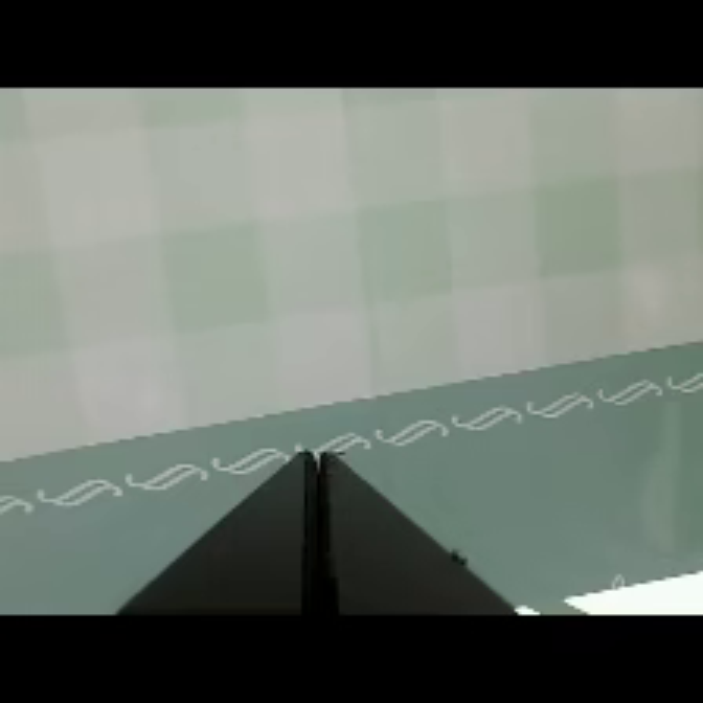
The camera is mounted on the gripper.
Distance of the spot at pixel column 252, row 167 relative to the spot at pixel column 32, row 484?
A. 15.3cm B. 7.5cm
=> A
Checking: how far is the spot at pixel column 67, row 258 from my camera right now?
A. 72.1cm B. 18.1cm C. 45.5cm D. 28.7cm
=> D
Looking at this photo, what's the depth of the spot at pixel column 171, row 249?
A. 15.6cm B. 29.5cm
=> B
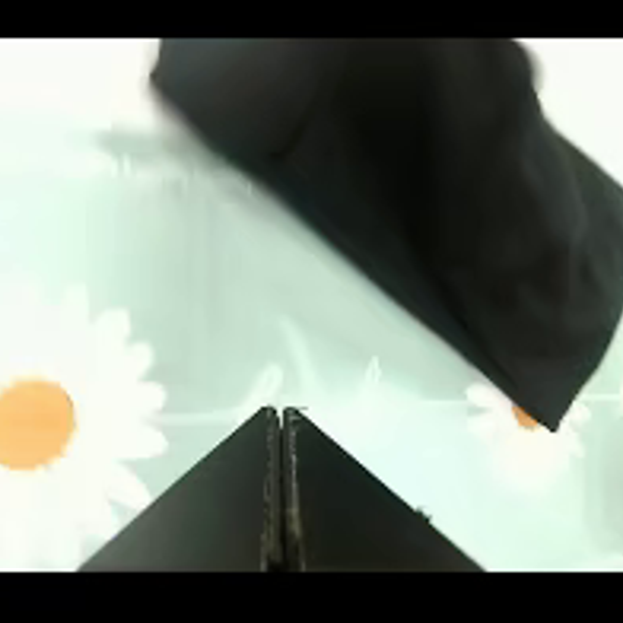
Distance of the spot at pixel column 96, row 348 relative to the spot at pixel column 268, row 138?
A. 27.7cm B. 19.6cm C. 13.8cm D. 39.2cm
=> C
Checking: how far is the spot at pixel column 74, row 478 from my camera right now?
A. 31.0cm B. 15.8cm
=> A
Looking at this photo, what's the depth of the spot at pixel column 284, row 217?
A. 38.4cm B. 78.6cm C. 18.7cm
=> A
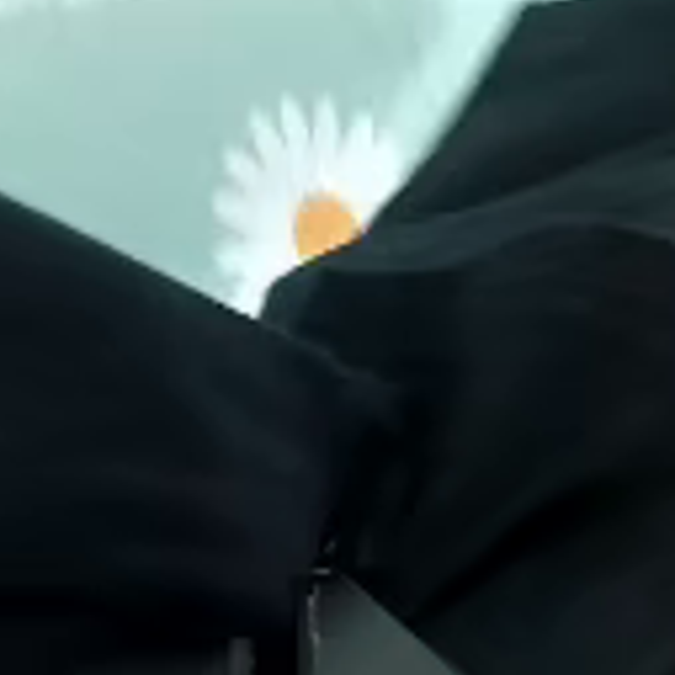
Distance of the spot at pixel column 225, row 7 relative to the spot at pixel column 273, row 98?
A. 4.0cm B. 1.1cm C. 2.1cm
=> A
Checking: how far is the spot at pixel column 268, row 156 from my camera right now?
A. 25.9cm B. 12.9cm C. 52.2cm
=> C
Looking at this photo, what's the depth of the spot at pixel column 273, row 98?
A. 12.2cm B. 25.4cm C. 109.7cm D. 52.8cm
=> D
